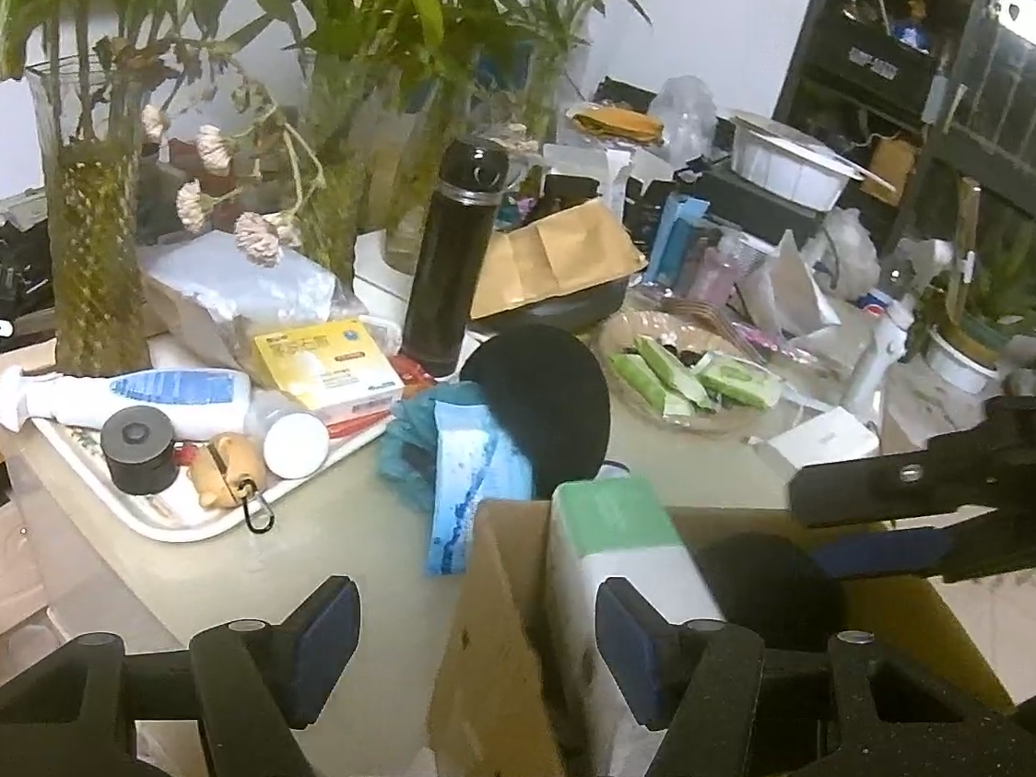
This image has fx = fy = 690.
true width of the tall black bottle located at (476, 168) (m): 0.059
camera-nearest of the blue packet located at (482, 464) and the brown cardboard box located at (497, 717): brown cardboard box
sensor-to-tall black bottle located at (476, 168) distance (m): 0.576
